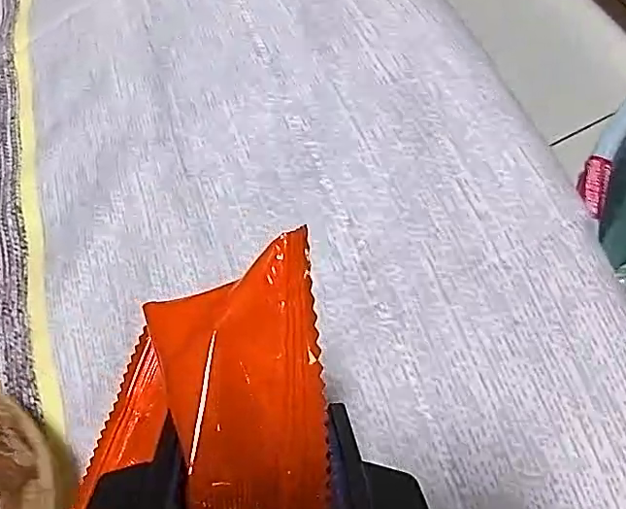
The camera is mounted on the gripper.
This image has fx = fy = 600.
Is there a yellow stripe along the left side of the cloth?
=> Yes, a yellow stripe runs along the cloth's left side.
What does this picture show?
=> A black gripper holds a shiny orange-red wrapper with serrated edges over a pale grey woven cloth, with a round tan object at the lower left and a partly visible teal and pink item at the right.
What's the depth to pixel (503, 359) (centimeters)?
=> 17 cm
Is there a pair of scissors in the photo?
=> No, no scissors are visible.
